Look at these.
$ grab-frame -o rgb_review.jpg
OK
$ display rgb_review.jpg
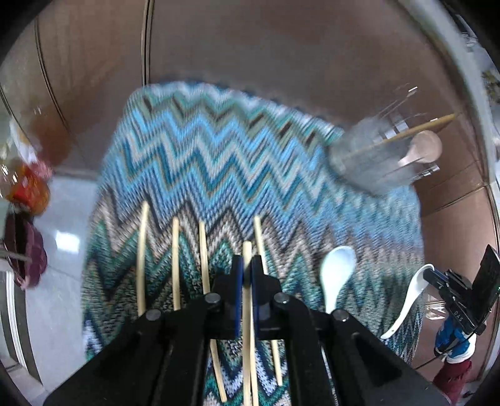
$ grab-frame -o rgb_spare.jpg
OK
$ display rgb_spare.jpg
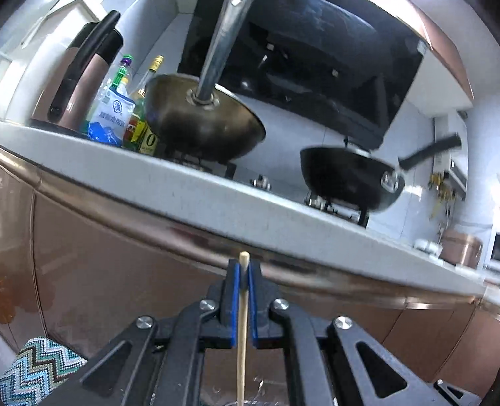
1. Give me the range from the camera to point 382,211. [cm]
About 47.2 cm
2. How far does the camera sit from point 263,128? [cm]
About 43.6 cm
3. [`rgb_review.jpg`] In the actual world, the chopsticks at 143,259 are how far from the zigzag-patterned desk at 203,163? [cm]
About 11.9 cm
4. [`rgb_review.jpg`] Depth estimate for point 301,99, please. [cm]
About 27.4 cm
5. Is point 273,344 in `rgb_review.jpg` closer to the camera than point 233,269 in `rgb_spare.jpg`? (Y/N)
N
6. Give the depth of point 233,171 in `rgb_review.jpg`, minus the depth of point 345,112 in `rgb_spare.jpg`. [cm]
-48.0 cm
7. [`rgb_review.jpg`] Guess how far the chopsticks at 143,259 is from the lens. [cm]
About 15.1 cm
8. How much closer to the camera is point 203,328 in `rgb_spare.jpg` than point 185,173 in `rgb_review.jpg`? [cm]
12.6 cm
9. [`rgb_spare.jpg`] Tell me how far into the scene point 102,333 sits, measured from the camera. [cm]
About 17.9 cm
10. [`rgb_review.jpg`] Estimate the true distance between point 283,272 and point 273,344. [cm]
About 7.9 cm
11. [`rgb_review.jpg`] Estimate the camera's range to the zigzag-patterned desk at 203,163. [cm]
About 20.3 cm
